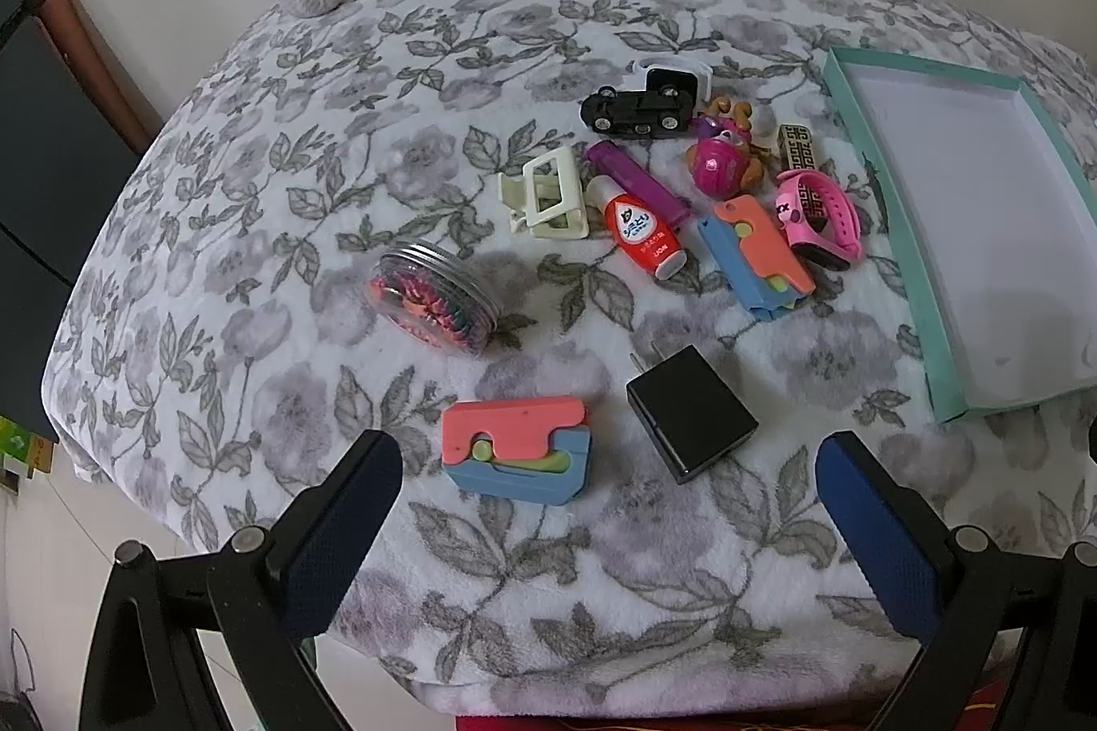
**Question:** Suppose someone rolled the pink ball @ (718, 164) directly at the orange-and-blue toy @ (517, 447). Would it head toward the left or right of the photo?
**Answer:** left

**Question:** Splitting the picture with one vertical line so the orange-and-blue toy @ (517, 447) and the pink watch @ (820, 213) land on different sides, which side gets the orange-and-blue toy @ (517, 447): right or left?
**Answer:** left

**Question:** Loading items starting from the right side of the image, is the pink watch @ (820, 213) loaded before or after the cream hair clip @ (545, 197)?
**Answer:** before

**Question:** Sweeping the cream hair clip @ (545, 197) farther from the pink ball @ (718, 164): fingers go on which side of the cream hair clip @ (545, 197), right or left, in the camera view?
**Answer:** right

